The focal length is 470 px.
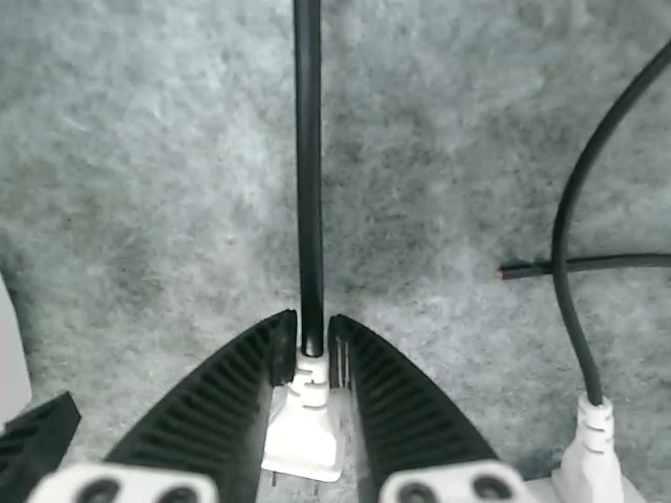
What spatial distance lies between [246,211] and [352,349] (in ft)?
0.145

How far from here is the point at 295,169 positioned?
0.116 m

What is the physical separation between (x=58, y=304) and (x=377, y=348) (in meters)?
0.092

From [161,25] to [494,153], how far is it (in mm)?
81

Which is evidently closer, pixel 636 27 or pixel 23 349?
pixel 636 27

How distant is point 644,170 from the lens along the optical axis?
114mm

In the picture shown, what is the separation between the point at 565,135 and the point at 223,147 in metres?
0.081

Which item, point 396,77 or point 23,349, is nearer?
point 396,77

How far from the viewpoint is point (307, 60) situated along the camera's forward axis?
97 millimetres

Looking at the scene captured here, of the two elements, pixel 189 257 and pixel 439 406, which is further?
pixel 189 257

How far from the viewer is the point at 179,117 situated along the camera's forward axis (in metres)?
0.112

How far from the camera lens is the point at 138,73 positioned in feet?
0.355

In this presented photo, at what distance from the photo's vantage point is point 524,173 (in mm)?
116

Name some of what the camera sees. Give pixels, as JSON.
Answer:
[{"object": "black cord", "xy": [310, 252]}]

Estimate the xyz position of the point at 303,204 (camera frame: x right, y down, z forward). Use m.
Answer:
(-0.010, -0.011, 0.107)

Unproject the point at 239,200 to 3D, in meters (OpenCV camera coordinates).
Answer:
(-0.027, -0.013, 0.120)

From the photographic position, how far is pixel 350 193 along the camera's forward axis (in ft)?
0.389

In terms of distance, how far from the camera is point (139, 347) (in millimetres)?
140
